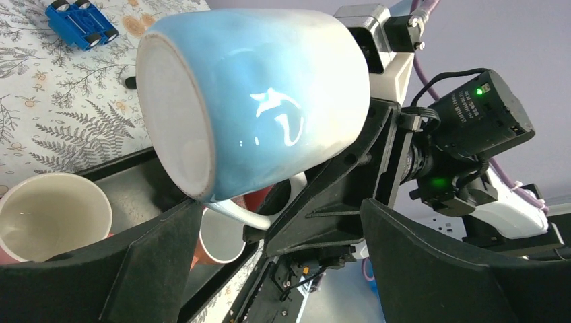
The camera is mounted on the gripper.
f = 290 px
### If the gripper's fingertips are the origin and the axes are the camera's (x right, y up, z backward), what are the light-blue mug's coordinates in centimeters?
(-0.9, 4.9, 5.1)

